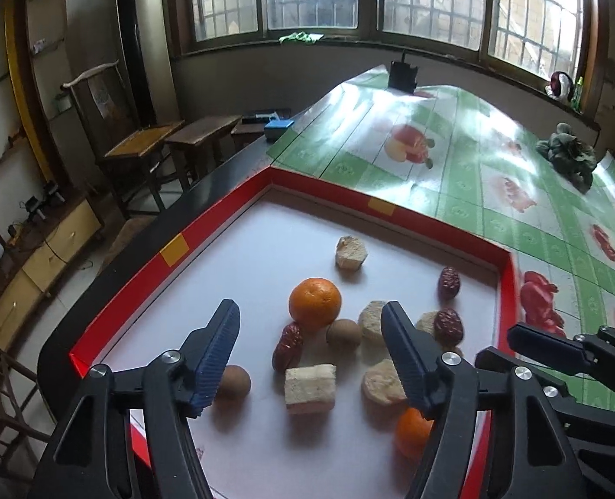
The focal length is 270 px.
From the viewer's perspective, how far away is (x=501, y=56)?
2.734 ft

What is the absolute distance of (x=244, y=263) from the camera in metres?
0.219

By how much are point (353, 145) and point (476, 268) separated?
0.736 feet

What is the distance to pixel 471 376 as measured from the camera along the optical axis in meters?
0.064

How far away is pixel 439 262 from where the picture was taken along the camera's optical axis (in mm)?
221

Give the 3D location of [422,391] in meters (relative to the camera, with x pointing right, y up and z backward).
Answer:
(0.035, -0.043, -0.068)

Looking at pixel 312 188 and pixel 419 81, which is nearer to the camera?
pixel 312 188

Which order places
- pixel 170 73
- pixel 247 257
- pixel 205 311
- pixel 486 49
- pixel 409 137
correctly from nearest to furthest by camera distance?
pixel 205 311 < pixel 247 257 < pixel 409 137 < pixel 486 49 < pixel 170 73

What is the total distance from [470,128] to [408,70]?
17.0 centimetres

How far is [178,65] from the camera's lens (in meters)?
1.397

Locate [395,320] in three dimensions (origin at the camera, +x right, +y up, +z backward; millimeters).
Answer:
(36, -29, -102)

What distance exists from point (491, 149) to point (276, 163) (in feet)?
1.307

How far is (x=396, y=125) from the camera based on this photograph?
1.200 feet

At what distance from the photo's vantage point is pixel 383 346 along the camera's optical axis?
0.166 meters

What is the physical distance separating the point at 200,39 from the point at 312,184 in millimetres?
2023

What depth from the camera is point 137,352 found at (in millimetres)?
158

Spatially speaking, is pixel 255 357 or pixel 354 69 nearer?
pixel 255 357

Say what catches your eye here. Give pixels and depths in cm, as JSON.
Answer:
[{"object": "black box", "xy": [402, 75], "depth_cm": 43.2}, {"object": "chair", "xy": [148, 141], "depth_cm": 114.0}, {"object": "red-rimmed white tray", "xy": [226, 228], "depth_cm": 24.7}, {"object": "red date", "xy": [288, 346], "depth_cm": 14.9}, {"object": "brown round fruit", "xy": [343, 332], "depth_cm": 15.6}]
